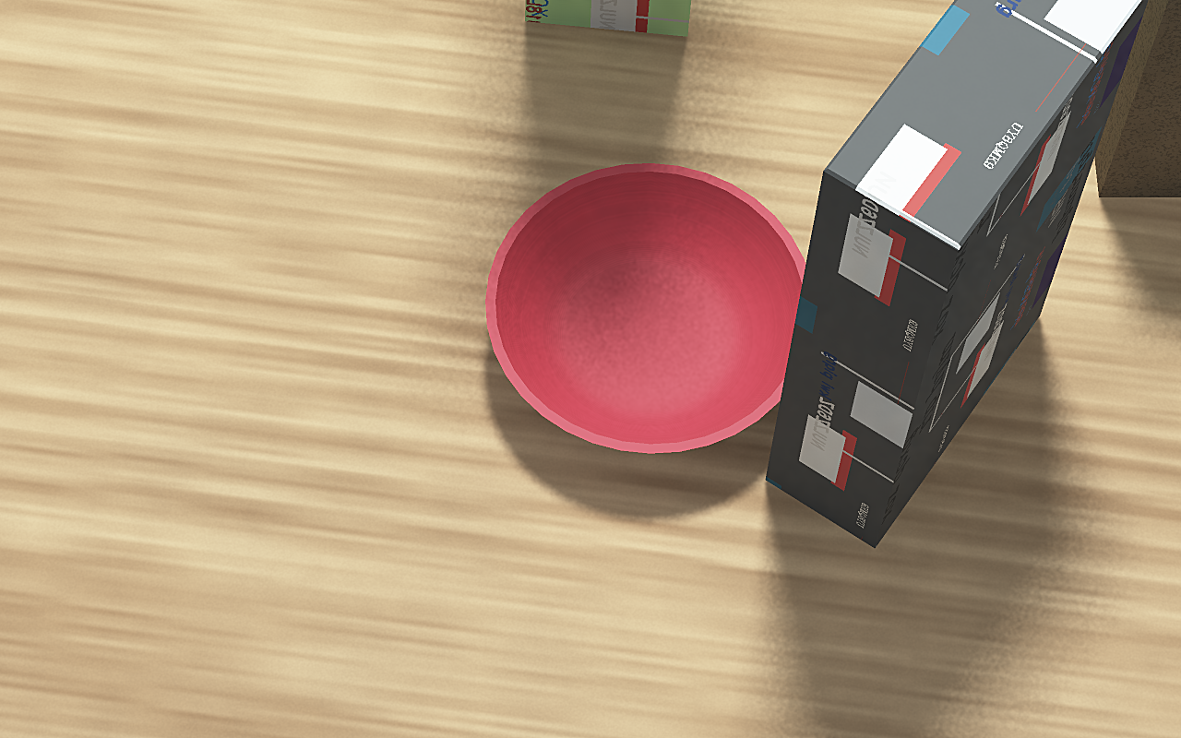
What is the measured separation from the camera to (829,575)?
85.8cm

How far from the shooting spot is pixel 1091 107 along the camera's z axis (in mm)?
762

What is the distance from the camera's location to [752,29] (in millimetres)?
944

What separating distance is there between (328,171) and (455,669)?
0.562 feet

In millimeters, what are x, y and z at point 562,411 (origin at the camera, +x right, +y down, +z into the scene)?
(-8, 13, 862)

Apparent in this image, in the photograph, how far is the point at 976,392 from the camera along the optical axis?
2.849 ft

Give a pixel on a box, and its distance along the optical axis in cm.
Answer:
(939,245), 70.7 cm

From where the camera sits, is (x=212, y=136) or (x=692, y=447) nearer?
(x=692, y=447)

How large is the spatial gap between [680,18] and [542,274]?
0.338 feet

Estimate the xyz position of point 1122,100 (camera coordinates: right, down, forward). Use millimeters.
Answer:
(160, -81, 884)

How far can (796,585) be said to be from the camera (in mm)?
856

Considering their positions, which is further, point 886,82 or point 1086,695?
point 886,82

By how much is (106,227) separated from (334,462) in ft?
0.35

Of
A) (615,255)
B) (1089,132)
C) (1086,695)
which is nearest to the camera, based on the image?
(1089,132)

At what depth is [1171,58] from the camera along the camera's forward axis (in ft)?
2.79

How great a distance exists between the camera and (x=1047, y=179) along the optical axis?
30.09 inches

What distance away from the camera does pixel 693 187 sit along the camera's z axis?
35.12 inches

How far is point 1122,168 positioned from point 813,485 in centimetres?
14.7
